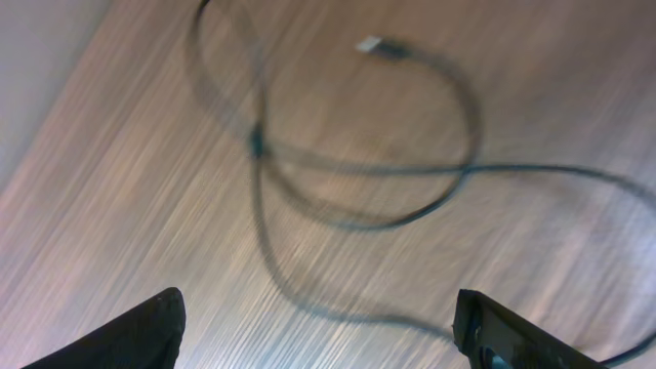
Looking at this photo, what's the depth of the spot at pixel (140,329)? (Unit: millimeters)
Approximately 73 mm.
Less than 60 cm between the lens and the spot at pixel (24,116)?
yes
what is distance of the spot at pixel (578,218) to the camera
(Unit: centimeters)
About 18.4 cm from the camera.
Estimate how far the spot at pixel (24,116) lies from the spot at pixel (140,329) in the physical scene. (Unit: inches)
My estimate is 18.1 in.
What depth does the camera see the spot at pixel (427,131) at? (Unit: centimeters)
Maybe 22.4 cm.
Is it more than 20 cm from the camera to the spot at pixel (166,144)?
yes
